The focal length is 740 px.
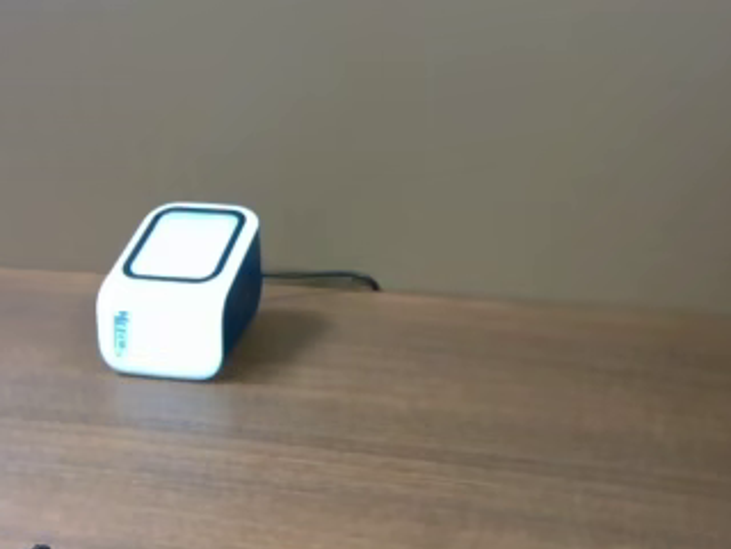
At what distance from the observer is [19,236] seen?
27.45 inches

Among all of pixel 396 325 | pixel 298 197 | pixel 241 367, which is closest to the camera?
pixel 241 367

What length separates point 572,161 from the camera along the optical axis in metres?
0.569

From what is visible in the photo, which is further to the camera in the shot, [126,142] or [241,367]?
[126,142]

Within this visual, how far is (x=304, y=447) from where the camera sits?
1.428 ft

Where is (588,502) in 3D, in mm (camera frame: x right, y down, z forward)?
(119, 121, 381)

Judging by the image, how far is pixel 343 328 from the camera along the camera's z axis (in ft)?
1.885

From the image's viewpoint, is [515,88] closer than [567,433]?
No

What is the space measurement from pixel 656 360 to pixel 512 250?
149 millimetres

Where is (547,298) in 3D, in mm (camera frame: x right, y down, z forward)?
(154, 20, 618)

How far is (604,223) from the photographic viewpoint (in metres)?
0.582

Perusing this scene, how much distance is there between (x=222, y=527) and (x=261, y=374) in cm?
15.3

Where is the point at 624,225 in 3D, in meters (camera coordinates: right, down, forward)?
(0.207, -0.039, 0.580)

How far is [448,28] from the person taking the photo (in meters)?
0.549

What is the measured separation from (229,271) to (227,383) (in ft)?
0.248

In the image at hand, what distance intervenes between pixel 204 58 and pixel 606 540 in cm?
45.6

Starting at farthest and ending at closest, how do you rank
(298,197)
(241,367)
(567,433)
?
(298,197), (241,367), (567,433)

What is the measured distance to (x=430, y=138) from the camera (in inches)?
23.01

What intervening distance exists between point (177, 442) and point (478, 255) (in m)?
0.293

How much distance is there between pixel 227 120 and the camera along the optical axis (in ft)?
2.010

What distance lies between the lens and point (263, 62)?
58.8cm

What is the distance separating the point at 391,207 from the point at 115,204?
244 millimetres
